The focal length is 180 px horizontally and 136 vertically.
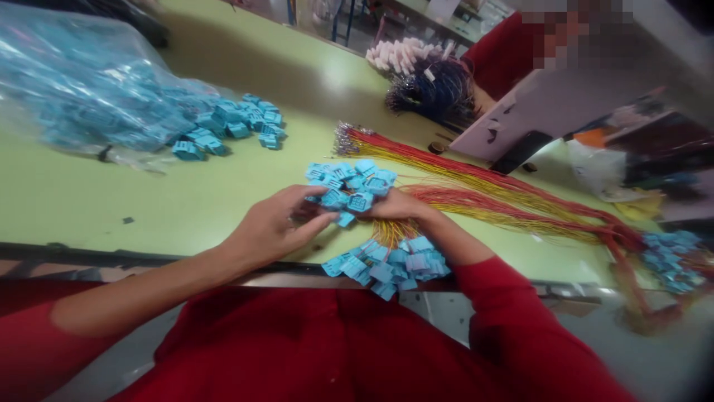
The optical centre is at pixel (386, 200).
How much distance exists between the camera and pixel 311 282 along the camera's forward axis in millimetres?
259

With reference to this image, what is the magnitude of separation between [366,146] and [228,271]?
35.9 centimetres

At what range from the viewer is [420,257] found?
0.244m

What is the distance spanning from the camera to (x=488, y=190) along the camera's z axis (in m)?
0.494

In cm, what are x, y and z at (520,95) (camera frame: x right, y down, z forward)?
(27.0, -28.2, 35.8)

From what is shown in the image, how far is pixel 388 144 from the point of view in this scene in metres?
0.436

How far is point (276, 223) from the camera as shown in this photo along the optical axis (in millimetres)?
175

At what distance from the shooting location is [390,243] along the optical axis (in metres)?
0.291

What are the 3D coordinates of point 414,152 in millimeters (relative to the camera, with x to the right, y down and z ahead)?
(72, -162, 449)

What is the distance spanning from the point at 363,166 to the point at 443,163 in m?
0.289

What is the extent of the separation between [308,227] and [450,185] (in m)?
0.359

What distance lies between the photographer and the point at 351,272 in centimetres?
22.4

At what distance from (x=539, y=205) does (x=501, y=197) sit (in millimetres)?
151

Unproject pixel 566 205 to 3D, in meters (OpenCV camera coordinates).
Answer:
(0.606, 0.021, 0.596)

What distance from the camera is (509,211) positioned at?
1.590 feet

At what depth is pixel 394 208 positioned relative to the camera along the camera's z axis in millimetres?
255

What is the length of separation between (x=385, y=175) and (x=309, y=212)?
13.0 centimetres

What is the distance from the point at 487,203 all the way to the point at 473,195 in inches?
1.91
